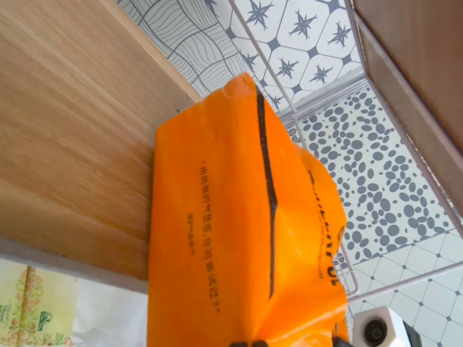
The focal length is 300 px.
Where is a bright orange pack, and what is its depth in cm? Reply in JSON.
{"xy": [248, 215], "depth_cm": 10.9}
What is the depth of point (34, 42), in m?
0.13
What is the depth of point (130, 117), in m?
0.18
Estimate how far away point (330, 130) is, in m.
0.67
